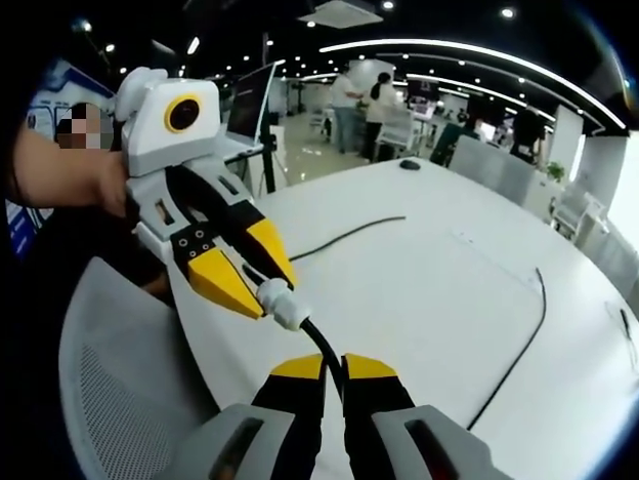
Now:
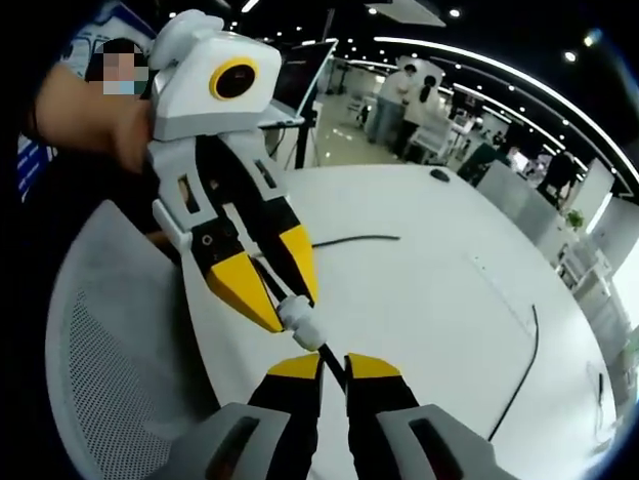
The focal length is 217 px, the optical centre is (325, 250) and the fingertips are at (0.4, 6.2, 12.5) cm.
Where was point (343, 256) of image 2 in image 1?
[328, 259]
